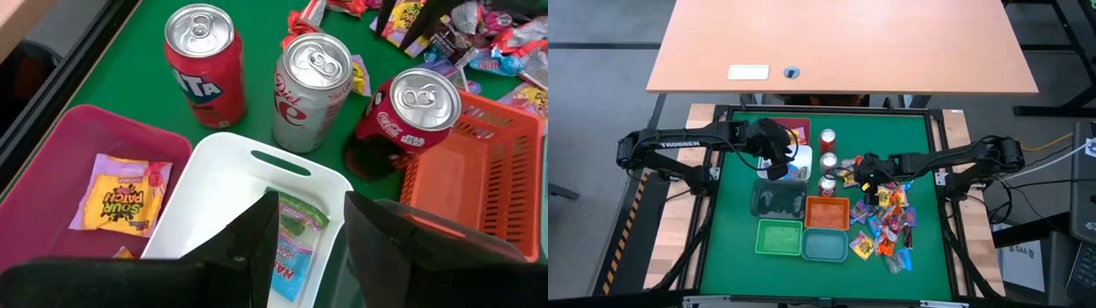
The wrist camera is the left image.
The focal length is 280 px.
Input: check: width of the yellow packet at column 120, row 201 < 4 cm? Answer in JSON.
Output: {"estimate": false}
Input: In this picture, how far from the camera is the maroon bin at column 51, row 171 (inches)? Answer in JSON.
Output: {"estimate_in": 9.8}
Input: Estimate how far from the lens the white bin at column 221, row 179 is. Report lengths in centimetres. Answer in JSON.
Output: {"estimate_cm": 28.6}
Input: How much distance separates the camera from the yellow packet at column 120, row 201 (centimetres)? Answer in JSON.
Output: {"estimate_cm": 27.4}
